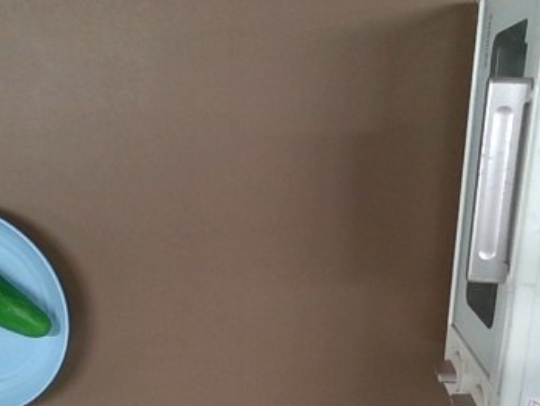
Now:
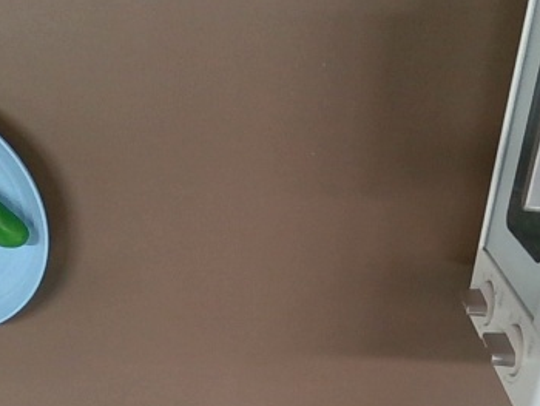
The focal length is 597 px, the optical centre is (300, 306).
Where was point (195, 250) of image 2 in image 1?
[197, 336]
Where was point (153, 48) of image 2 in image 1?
[162, 167]
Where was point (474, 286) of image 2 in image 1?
[446, 358]
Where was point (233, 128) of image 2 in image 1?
[230, 230]
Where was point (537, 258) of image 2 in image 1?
[489, 325]
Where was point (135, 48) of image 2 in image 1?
[147, 168]
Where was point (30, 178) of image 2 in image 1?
[55, 276]
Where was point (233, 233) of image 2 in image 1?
[231, 320]
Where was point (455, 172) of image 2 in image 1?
[423, 260]
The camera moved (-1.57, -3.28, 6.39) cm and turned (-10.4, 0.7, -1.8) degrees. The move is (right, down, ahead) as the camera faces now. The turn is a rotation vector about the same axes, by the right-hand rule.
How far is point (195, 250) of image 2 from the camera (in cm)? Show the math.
In image 1: (197, 336)
Lens distortion: small
Without the rotation = (197, 336) rotated by (10.4, -0.7, 1.8) degrees = (189, 224)
Disparity in y = 224 - 250 = -26 px
Pixels from centre = 224 - 306 = -82 px
Depth = (focal length × move down - pixels from centre × move ahead) / disparity = (597 × (-3.28) - (-82) × 6.39) / (-26) = (-1958.16 - (-523.98)) / (-26) = -1434.18 / (-26) = 55.2 cm
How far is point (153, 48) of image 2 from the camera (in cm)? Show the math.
In image 1: (162, 167)
Lens distortion: small
Without the rotation = (162, 167) rotated by (10.4, -0.7, 1.8) degrees = (152, 41)
Disparity in y = 41 - 48 = -7 px, too small to triangulate
Depth ≈ 47.3 cm
